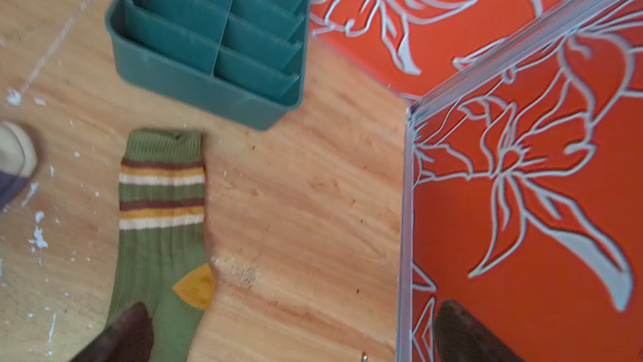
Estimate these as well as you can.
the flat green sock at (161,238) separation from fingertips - 265 millimeters.
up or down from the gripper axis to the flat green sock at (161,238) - Down.
